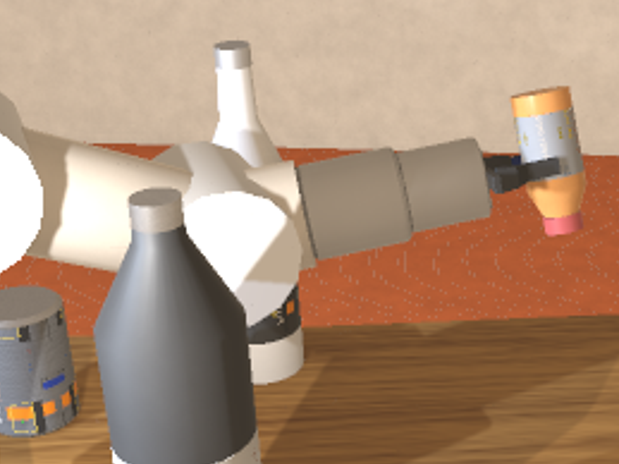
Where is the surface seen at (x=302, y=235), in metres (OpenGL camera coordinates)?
(-0.005, -0.003, -0.935)

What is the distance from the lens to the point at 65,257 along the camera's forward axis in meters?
0.890

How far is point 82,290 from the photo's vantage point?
289.1 centimetres

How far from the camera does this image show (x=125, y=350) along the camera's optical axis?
747 millimetres

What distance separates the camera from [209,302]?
0.754 m

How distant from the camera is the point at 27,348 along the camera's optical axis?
1.087 m

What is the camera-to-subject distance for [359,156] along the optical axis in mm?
957

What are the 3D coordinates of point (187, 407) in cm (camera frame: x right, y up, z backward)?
(-6.9, -10.1, -75.6)

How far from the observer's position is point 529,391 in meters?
1.122

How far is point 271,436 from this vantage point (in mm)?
1091

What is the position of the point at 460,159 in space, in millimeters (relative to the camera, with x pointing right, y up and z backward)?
(110, 54, -944)

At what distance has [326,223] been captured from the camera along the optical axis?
0.939 meters
